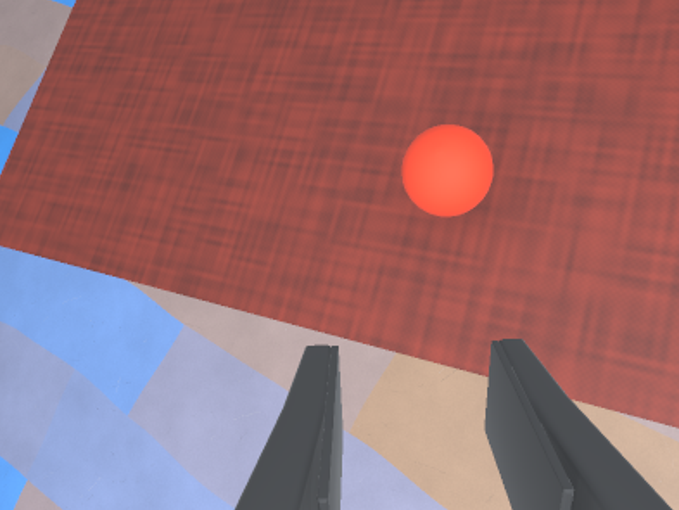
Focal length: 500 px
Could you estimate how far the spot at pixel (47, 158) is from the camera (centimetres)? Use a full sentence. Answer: The spot at pixel (47, 158) sits 37.8 cm from the camera.
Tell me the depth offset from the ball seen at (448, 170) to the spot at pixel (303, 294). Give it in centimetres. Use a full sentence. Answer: The front-to-back separation from the ball seen at (448, 170) back to the spot at pixel (303, 294) is 5.6 cm.
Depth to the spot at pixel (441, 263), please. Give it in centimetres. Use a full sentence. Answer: From where the picture was taken, the spot at pixel (441, 263) is about 24.3 cm away.
